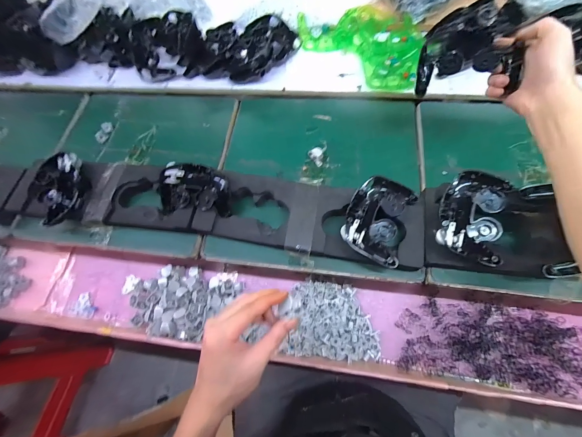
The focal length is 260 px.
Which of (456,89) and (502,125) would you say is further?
(456,89)

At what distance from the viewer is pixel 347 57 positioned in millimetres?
641

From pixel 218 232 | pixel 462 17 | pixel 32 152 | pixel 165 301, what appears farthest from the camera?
pixel 32 152

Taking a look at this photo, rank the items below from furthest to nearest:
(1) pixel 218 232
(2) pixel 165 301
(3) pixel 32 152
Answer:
(3) pixel 32 152 → (2) pixel 165 301 → (1) pixel 218 232

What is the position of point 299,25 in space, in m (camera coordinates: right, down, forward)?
(0.023, -0.492, 0.669)

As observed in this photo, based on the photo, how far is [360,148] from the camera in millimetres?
550

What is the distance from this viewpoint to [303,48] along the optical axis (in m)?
0.67

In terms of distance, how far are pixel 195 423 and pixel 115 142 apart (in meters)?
0.63

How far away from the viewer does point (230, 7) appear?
744 mm

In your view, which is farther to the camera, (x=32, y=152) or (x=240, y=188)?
(x=32, y=152)

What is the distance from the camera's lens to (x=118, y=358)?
1.24 metres

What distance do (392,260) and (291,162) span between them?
0.958 feet

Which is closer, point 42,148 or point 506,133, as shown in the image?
point 506,133

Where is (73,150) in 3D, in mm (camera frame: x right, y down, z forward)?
(-516, -162, 623)

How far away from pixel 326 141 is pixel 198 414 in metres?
0.50

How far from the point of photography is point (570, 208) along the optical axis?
316 mm

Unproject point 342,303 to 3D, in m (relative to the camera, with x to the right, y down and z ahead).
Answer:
(0.098, 0.160, 0.495)

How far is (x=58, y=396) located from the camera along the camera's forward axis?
0.95 meters

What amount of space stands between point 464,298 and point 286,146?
469 millimetres

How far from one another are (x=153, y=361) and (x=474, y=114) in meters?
1.72

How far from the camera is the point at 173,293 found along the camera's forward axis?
20.74 inches

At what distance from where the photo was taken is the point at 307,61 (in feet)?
2.16

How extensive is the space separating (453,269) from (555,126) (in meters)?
0.24
